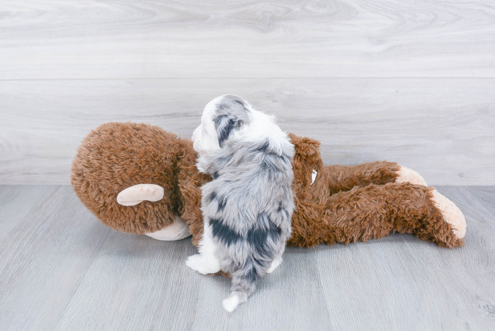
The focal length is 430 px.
**Question:** Which is the closer of the two, point (x=262, y=233) or the stuffed animal at (x=322, y=192)?
**Answer:** point (x=262, y=233)

**Question:** camera to the mini sheepadoodle puppy at (x=242, y=193) distance pls
In mm, please.
**Answer:** around 543 millimetres

**Question:** Depth reading at point (x=17, y=200)? In mm, please.
**Answer:** around 787 millimetres

